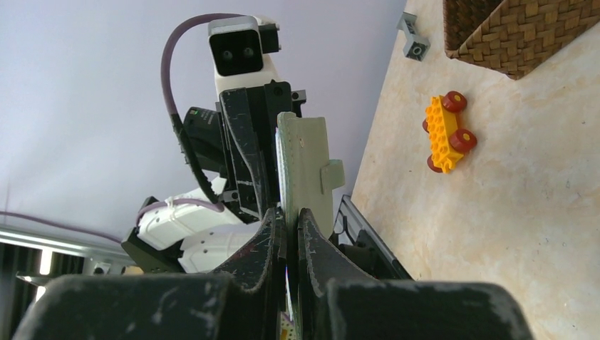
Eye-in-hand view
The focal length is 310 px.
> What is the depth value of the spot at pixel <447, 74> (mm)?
452mm
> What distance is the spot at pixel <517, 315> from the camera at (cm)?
3.1cm
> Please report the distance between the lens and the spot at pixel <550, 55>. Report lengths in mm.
275mm
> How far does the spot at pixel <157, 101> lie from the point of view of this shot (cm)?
73.8cm
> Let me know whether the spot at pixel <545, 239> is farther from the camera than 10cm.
Yes
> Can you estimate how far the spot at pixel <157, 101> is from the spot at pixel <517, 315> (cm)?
81.5cm
